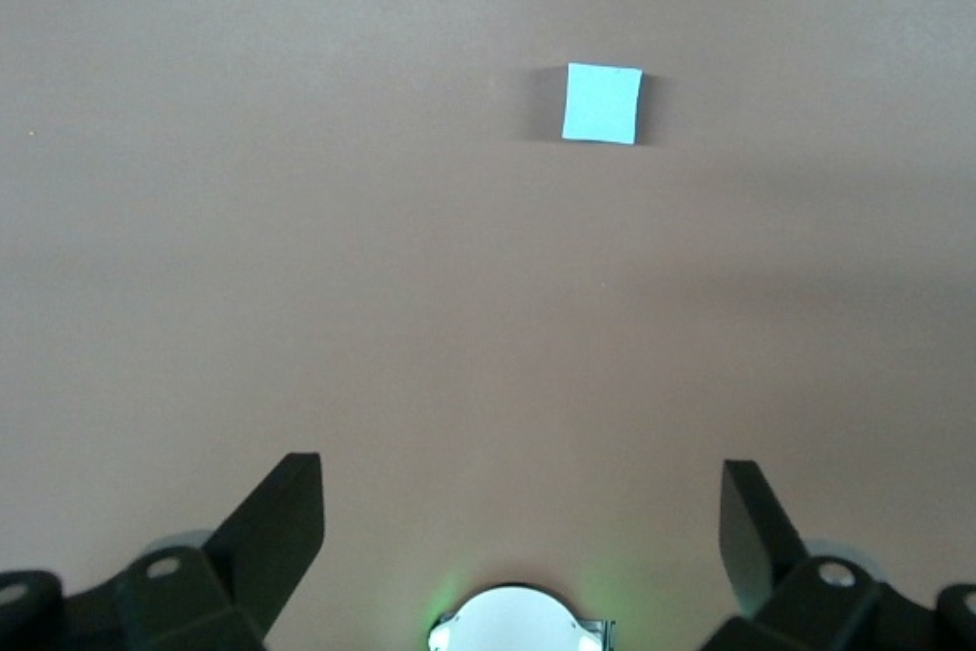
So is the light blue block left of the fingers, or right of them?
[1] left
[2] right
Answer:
2
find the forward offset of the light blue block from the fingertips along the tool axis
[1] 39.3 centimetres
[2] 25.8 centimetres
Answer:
1
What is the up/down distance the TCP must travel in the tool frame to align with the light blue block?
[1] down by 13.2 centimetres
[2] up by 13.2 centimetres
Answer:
2
